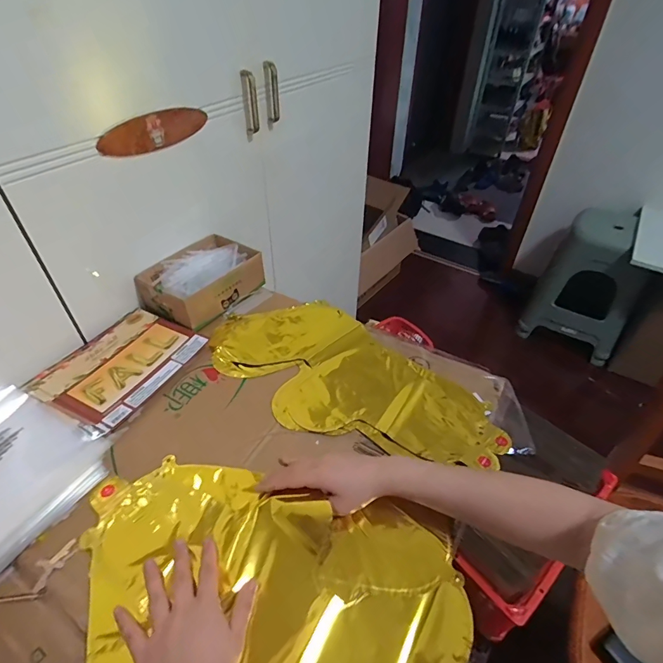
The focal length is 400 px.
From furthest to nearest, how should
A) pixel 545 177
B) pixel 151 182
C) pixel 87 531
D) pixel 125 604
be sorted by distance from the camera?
1. pixel 545 177
2. pixel 151 182
3. pixel 87 531
4. pixel 125 604

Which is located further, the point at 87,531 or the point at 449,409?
the point at 449,409

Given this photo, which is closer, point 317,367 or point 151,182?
point 317,367

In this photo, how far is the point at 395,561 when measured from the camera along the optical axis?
1.416 ft

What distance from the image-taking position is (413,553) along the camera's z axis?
0.434 m

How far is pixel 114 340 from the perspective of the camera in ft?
2.143

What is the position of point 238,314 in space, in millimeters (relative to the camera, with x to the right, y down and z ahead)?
(-166, -30, 718)

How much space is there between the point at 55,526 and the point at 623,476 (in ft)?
3.494

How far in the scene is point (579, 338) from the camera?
6.428ft

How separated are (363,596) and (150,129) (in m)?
0.678

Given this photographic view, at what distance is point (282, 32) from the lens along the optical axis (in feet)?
3.443

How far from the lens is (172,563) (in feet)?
1.359

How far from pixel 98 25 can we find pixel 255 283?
429mm

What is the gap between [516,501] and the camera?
1.334ft

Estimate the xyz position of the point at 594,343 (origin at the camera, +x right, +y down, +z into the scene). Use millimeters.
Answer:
(1284, 60, 1961)

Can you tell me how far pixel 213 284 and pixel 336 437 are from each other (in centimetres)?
33.8

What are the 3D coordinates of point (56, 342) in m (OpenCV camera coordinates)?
(-0.440, 0.018, 0.642)

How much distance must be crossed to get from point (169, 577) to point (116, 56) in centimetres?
70.5

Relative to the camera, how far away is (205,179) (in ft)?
2.947

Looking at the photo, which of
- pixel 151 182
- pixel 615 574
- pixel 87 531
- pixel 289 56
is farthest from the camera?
pixel 289 56

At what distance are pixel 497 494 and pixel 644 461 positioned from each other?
69.0 centimetres

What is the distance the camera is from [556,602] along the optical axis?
0.897m

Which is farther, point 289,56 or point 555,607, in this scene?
point 289,56
